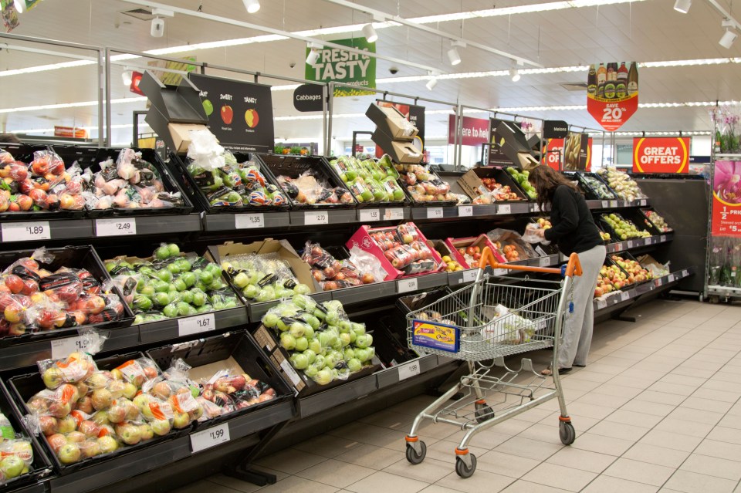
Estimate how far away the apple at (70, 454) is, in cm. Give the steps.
Endpoints: (57, 453), (81, 453)
Actual size ≈ 7.8 cm
Apparent size = 81 - 57 = 24 px
Focal length ≈ 670 px
Distance from the camera = focal length · actual size / apparent size = 670 · 7.8 / 24 = 217.8 cm
